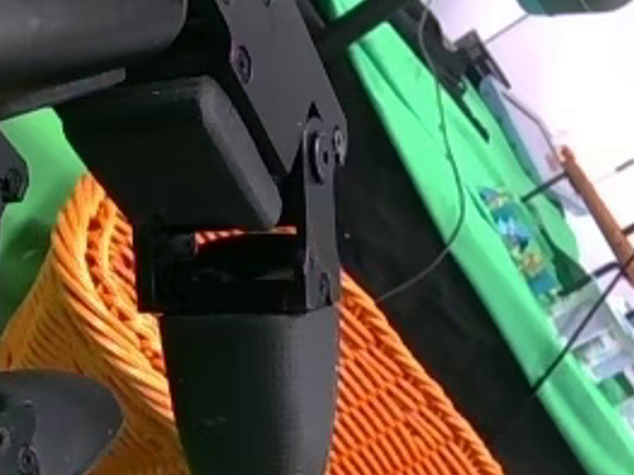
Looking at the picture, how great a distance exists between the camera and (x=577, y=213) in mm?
1525

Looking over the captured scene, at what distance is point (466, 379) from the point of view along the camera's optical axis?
37.96 inches

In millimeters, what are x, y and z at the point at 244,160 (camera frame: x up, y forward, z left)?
(10, 119, 9)

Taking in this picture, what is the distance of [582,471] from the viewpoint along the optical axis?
100.2 cm

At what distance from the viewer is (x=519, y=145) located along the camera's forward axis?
1.497 m

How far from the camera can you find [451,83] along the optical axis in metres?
1.229

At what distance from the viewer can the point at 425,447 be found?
1.638 ft

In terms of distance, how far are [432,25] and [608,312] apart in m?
0.464

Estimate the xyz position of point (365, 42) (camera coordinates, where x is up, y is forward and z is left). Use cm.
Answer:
(17.6, 88.5, -4.1)

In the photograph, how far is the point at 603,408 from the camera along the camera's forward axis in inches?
38.73

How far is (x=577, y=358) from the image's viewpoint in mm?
1000

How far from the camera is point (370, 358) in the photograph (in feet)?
1.589

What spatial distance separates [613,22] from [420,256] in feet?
3.929

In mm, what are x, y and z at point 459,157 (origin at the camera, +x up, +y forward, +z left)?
(83, 1038, -148)
